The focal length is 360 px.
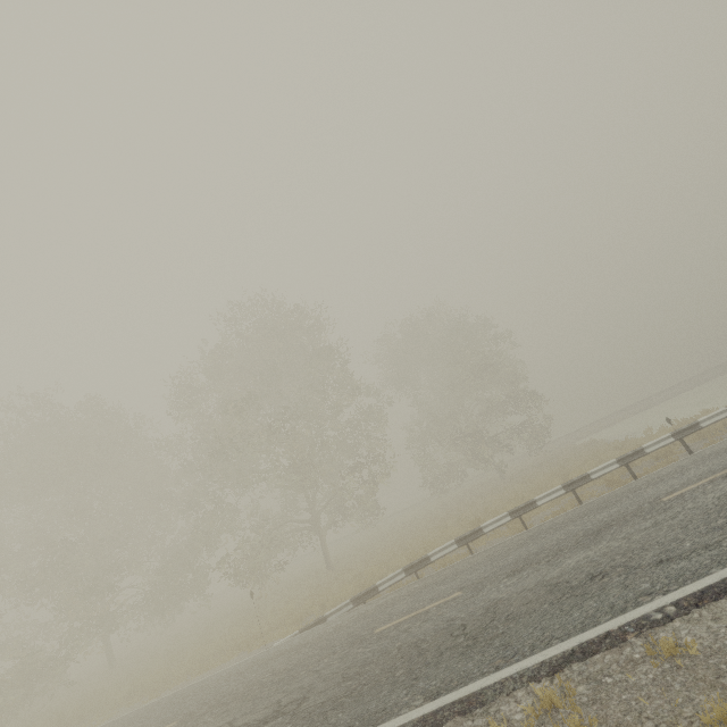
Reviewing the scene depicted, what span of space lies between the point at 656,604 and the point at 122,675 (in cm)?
2630

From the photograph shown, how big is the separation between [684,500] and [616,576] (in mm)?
3287

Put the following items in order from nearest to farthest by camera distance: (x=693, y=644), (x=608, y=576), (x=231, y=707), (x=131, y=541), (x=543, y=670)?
(x=693, y=644)
(x=543, y=670)
(x=608, y=576)
(x=231, y=707)
(x=131, y=541)

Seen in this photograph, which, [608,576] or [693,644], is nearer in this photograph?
[693,644]

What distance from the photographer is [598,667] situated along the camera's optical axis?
457cm

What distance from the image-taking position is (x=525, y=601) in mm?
6684

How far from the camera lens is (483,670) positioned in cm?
531

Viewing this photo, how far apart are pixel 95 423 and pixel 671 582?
1140 inches

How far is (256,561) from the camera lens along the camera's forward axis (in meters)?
20.7

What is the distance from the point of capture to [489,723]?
4.41m

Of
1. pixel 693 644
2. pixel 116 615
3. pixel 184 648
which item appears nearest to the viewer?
pixel 693 644

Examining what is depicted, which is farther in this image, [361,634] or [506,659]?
[361,634]

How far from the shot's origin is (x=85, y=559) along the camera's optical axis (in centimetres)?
2194

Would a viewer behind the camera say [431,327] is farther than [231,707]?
Yes

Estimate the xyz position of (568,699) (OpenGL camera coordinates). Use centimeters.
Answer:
(232, -381, -412)

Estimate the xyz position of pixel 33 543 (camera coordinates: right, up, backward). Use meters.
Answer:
(-19.33, -10.55, -21.30)

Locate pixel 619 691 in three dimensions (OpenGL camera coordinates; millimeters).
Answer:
(2885, -3691, -4094)

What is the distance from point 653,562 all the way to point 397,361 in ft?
89.4

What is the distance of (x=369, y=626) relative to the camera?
912cm

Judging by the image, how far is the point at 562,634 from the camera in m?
5.30

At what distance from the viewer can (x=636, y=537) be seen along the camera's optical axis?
7145 millimetres

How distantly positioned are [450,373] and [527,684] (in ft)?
89.4
